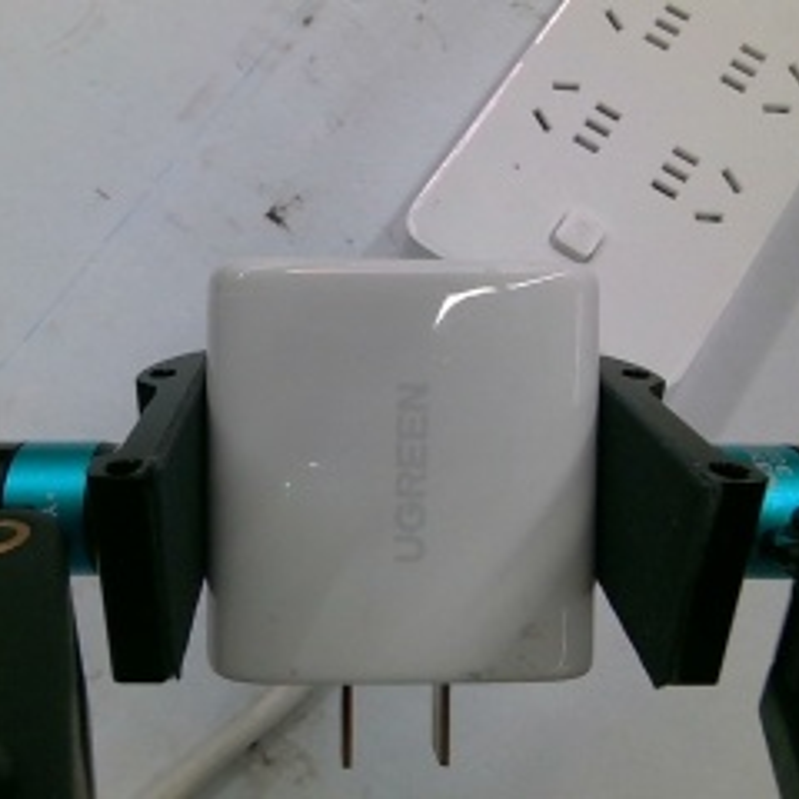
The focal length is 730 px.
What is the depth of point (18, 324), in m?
0.228
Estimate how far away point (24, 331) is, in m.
0.227
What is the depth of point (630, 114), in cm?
20.8
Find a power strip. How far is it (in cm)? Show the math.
Location: (634, 158)
Edge pixels: (535, 44), (788, 199)
Size in the image = sqrt((788 - 535)**2 + (199 - 44)**2) = 297 px
Real size ~ 8.4 cm
Distance from the camera = focal length * real size / size in the image = 730 * 8.4 / 297 = 20.6 cm
